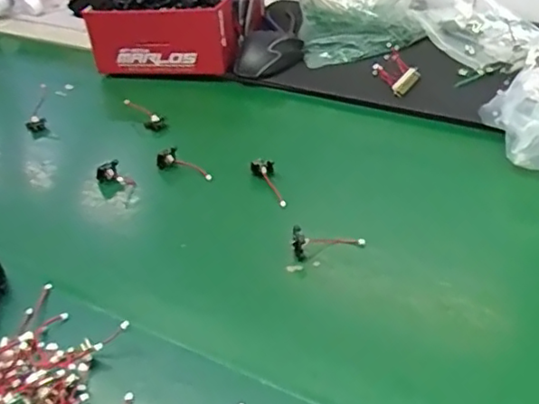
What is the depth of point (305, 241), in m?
0.515
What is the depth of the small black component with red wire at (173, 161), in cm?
64.3
